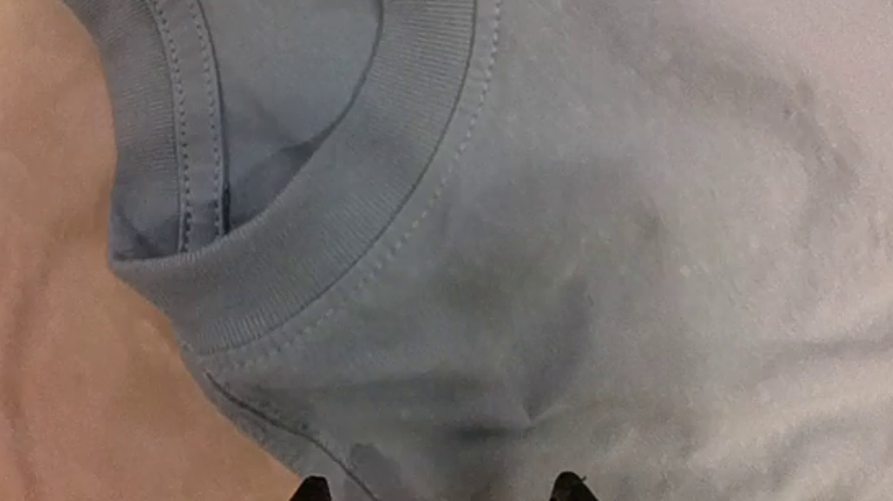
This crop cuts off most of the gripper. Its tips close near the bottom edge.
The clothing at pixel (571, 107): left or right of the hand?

right

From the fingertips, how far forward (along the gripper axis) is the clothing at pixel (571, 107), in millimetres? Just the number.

43

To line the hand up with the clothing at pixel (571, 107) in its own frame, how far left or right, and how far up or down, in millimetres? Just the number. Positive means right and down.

[26, -58]

